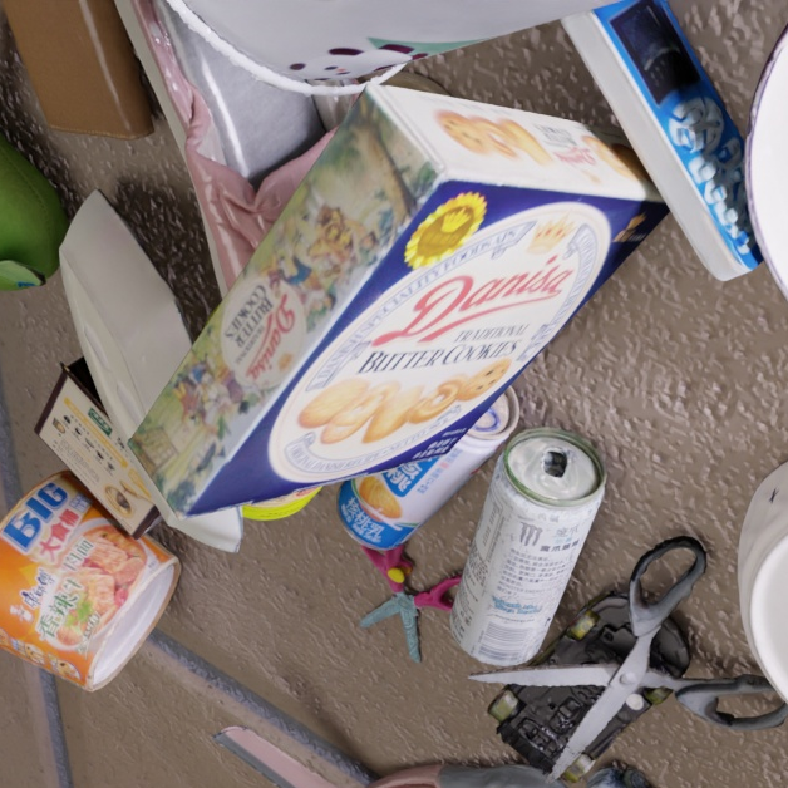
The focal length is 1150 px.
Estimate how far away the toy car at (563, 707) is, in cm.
68.2
